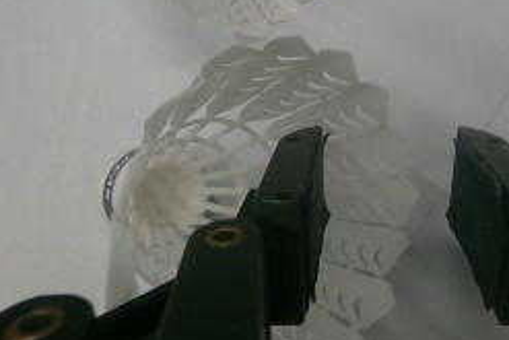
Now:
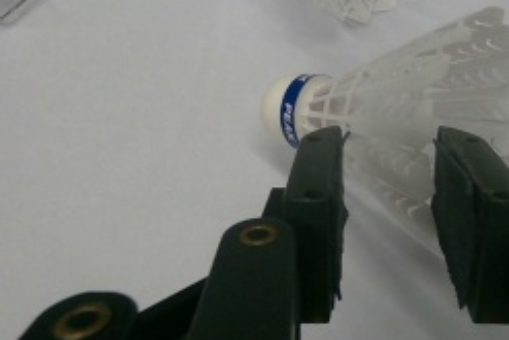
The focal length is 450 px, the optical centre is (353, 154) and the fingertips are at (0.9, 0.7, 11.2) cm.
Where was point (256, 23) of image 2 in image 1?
[134, 41]
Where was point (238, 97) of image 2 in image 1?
[113, 137]
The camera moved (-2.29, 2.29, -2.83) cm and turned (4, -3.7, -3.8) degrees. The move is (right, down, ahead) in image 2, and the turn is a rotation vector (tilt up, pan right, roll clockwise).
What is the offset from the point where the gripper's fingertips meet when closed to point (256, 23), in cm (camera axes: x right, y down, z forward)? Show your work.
Match in image 1: (134, 41)
Lens distortion: small
With the camera's turn undone = (134, 41) rotated by (-4, 3.7, 3.8) degrees = (178, 64)
Shift in x = 178 - 256 = -78 px
Pixels from centre = 178 - 353 = -175 px
Depth = (focal length * move right - pixels from centre * move ahead) / shift = (450 * (-2.29) - (-175) * (-2.83)) / (-78) = (-1030.5 - 495.25) / (-78) = -1525.75 / (-78) = 19.6 cm
Right of the camera = (x - centre x) * depth / focal length = (256 - 353) * 19.6 / 450 = -4.2 cm
Down from the camera = (y - centre y) * depth / focal length = (23 - 154) * 19.6 / 450 = -5.7 cm
Offset = (right, down, depth) - fingertips = (-4.2, -5.7, 19.6) - (0.9, 0.7, 11.2) = (-5.1, -6.4, 8.4) cm
Is that point where the fingertips would close? no
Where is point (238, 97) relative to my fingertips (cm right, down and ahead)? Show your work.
Match in image 1: (113, 137)
Lens distortion: small
With the camera's turn undone = (113, 137) rotated by (-4, 3.7, 3.8) degrees = (150, 154)
Shift in x = 150 - 238 = -88 px
Pixels from centre = 150 - 353 = -203 px
Depth = (focal length * move right - pixels from centre * move ahead) / shift = (450 * (-2.29) - (-203) * (-2.83)) / (-88) = (-1030.5 - 574.49) / (-88) = -1604.99 / (-88) = 18.2 cm
Right of the camera = (x - centre x) * depth / focal length = (238 - 353) * 18.2 / 450 = -4.7 cm
Down from the camera = (y - centre y) * depth / focal length = (97 - 154) * 18.2 / 450 = -2.3 cm
Offset = (right, down, depth) - fingertips = (-4.7, -2.3, 18.2) - (0.9, 0.7, 11.2) = (-5.6, -3.0, 7.0) cm
Is that point where the fingertips would close? no
